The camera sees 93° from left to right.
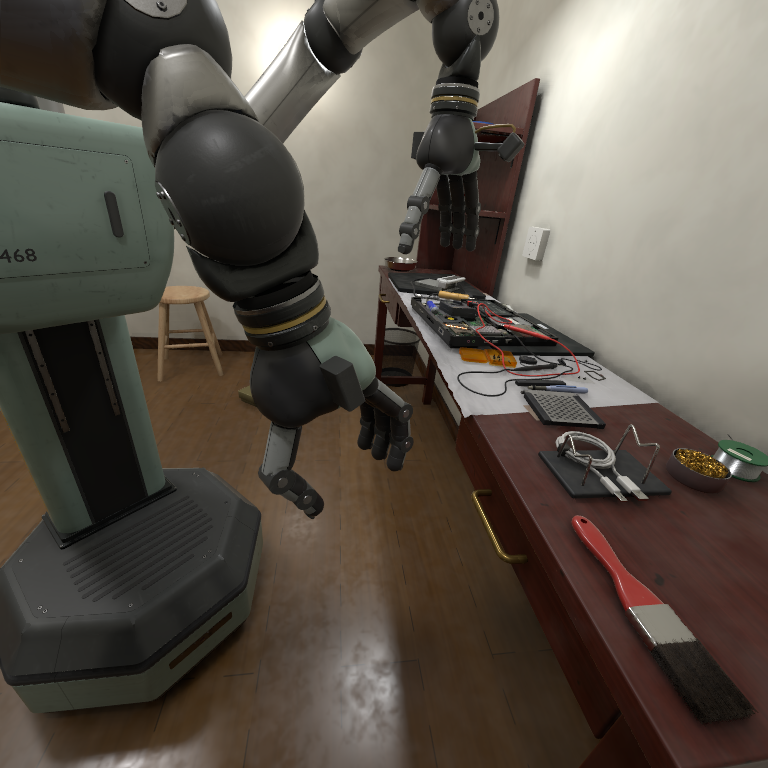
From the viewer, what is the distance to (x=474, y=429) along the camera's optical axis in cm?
55.0

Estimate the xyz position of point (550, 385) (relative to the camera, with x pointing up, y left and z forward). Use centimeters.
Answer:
(-0.3, -30.6, 67.1)

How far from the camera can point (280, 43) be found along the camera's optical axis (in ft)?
5.801

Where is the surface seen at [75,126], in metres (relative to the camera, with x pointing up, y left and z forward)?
(0.329, 0.395, 0.467)

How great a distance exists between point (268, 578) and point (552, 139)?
1.484 meters

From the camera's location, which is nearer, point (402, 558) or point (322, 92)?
point (322, 92)

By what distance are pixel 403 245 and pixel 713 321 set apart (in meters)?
0.524

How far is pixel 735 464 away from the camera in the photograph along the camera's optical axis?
0.474m

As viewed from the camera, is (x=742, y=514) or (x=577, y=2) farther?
(x=577, y=2)

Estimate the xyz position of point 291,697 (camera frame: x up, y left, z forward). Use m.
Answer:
(-0.699, 0.206, 0.814)

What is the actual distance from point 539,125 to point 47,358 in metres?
1.368

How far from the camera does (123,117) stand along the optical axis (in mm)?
1820

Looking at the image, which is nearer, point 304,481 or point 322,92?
point 304,481

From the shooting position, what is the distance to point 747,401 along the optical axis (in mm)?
539

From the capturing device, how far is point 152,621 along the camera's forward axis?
716mm

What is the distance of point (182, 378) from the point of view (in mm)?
2055

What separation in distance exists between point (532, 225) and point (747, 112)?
584 mm

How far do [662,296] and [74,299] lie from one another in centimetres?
98.3

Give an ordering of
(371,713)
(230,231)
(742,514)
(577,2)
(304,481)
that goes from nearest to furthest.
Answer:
1. (230,231)
2. (304,481)
3. (742,514)
4. (371,713)
5. (577,2)

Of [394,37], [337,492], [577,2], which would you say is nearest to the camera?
[577,2]

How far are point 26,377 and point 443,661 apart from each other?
108.6cm

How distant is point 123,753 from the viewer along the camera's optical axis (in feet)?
2.341

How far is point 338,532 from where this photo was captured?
1.218 m
